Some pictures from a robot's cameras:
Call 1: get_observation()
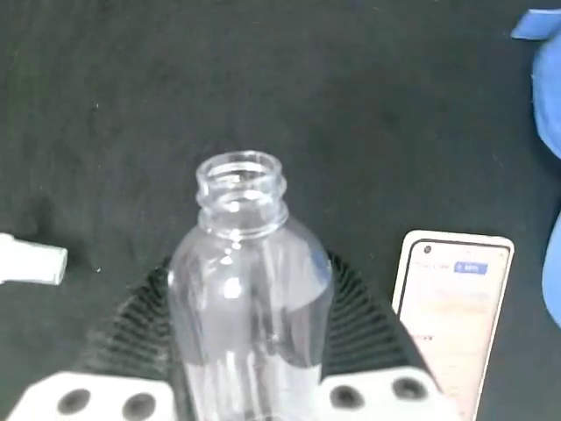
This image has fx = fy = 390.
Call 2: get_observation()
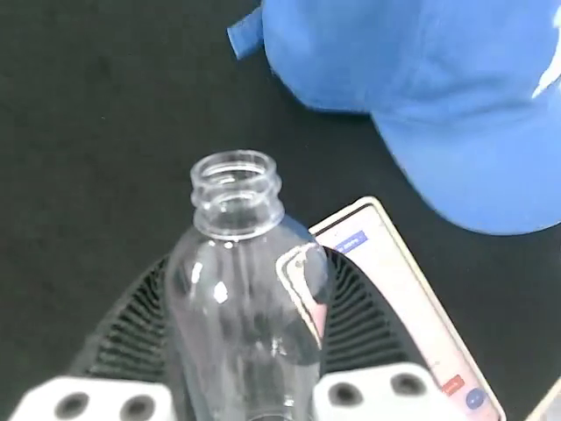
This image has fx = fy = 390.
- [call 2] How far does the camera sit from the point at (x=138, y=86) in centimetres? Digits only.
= 24.4
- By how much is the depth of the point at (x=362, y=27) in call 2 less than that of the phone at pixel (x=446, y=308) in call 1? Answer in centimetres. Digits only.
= 4.1
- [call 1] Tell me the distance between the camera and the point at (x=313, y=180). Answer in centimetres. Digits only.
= 22.2
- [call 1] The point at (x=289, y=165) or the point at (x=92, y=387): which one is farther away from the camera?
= point at (x=289, y=165)
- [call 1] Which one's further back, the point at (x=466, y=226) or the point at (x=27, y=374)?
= point at (x=466, y=226)
